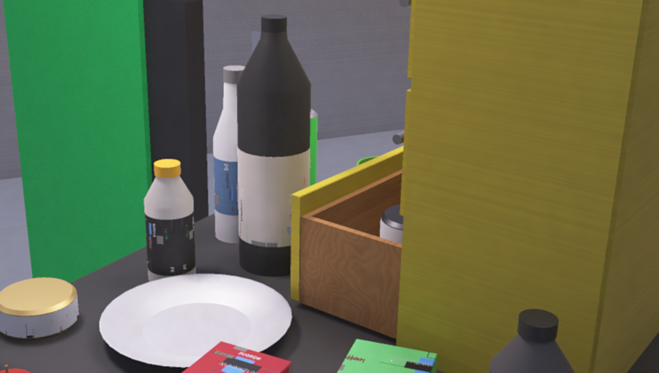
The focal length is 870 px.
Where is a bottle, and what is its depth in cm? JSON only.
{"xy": [271, 148], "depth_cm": 100.6}
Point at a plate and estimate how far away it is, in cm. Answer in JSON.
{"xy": [193, 318], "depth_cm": 95.4}
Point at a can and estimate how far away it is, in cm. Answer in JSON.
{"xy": [37, 308], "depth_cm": 90.2}
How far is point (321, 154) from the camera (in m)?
4.56
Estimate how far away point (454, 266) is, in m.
0.83
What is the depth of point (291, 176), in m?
1.02
